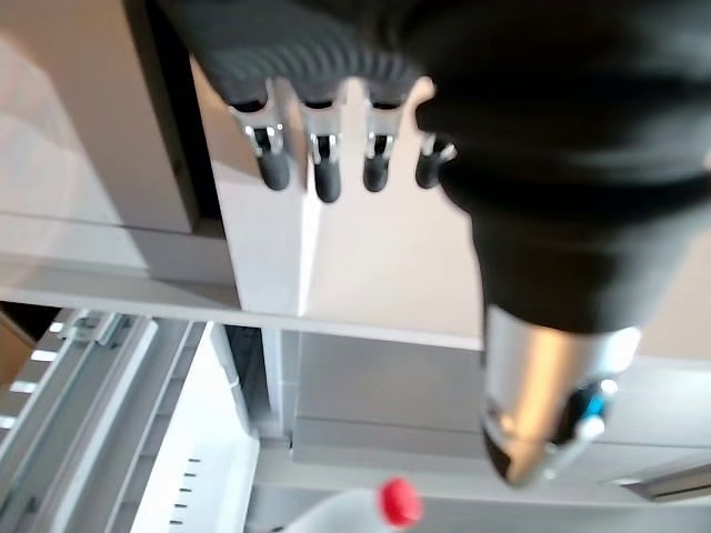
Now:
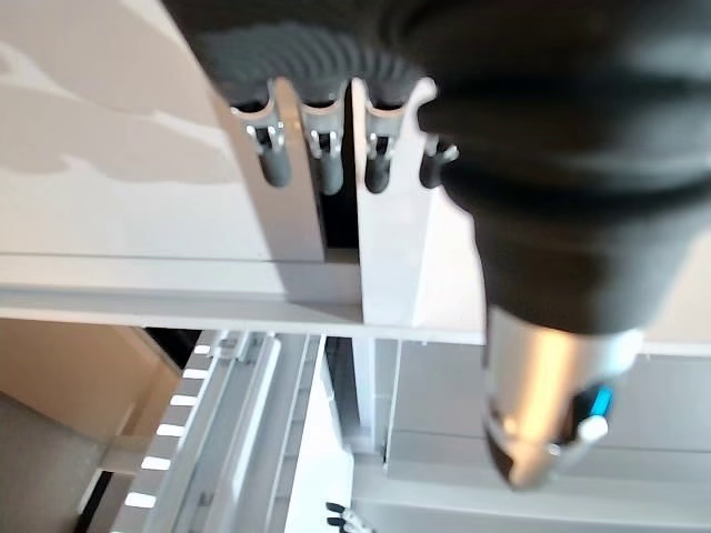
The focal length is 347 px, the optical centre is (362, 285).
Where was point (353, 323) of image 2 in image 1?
[230, 309]
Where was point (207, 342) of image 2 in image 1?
[61, 321]
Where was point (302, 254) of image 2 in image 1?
[163, 223]
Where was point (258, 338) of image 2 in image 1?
[130, 319]
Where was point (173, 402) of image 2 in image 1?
[12, 388]
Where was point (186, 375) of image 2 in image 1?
[34, 357]
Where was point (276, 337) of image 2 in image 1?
[152, 319]
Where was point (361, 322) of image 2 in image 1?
[238, 308]
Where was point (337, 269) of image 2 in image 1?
[208, 243]
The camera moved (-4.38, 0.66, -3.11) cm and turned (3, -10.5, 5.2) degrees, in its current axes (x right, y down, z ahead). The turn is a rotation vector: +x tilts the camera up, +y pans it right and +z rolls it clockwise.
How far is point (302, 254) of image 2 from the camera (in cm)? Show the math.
In image 1: (163, 223)
Lens distortion: small
With the camera's turn undone = (163, 223) rotated by (-3, 10.5, -5.2) degrees = (238, 260)
Disparity in x = 238 − 302 = -64 px
Pixels from centre = 238 − 362 = -124 px
Depth = (focal length × move right − pixels from centre × move ahead) / disparity = (347 × (-4.38) − (-124) × (-3.11)) / (-64) = (-1519.86 − 385.64) / (-64) = -1905.5 / (-64) = 29.8 cm
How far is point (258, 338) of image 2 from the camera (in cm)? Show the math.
In image 1: (130, 319)
Lens distortion: small
With the camera's turn undone = (130, 319) rotated by (-3, 10.5, -5.2) degrees = (216, 350)
Disparity in x = 216 − 258 = -42 px
Pixels from centre = 216 − 362 = -146 px
Depth = (focal length × move right − pixels from centre × move ahead) / disparity = (347 × (-4.38) − (-146) × (-3.11)) / (-42) = (-1519.86 − 454.06) / (-42) = -1973.92 / (-42) = 47.0 cm
